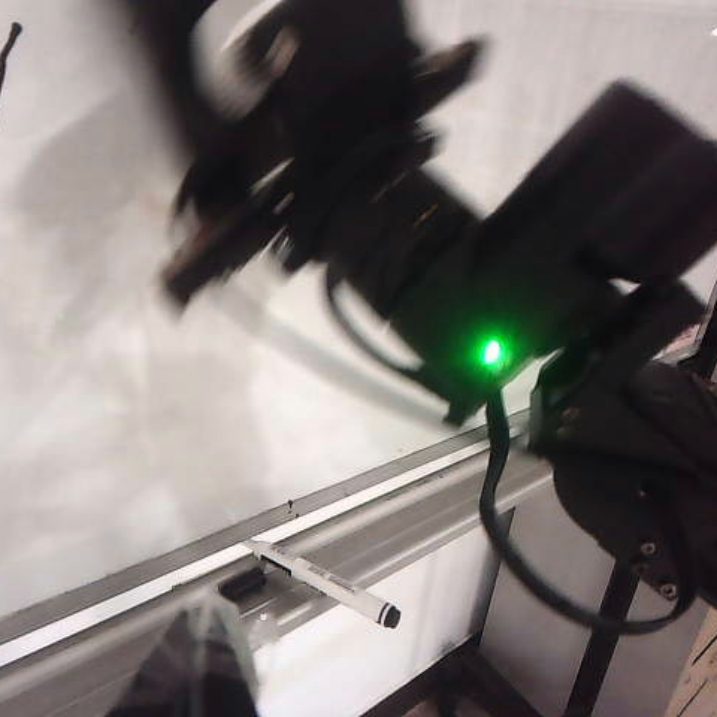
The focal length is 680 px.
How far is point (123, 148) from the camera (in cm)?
34.2
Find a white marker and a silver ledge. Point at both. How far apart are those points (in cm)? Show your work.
White marker: pixel (323, 577), depth ≈ 47.7 cm
Silver ledge: pixel (141, 577), depth ≈ 45.6 cm
Difference in the image plane ≈ 12.4 cm
Depth difference = 47.7 − 45.6 = 2.1 cm
Total distance = √(difference in the image plane² + depth difference²) = √(12.4² + 2.1²) = 12.6 cm
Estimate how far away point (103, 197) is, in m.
0.35
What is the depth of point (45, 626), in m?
0.41
